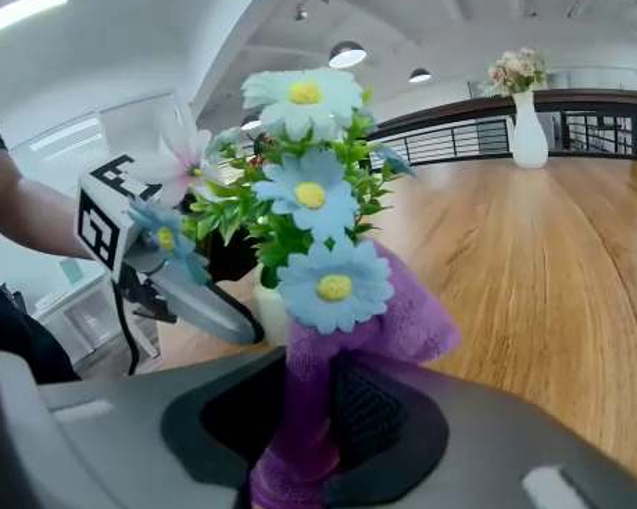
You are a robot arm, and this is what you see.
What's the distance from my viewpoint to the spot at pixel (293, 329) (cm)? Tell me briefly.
Seen from the camera, the spot at pixel (293, 329) lies at a depth of 9.7 cm.

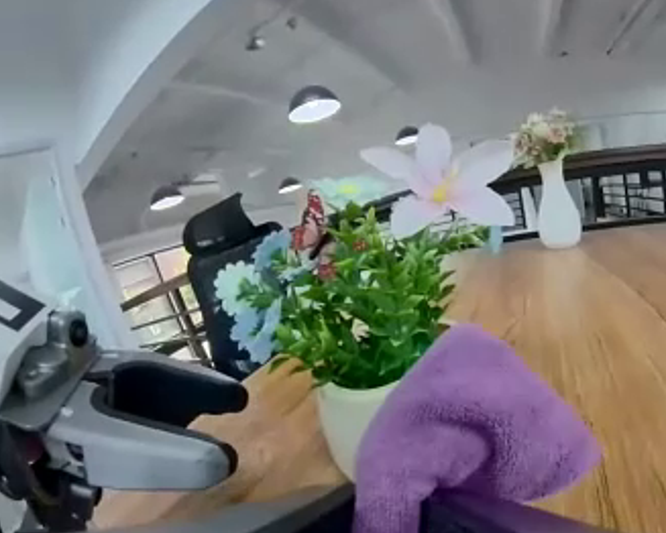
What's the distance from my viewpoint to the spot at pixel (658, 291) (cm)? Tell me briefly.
Seen from the camera, the spot at pixel (658, 291) lies at a depth of 26.4 cm.

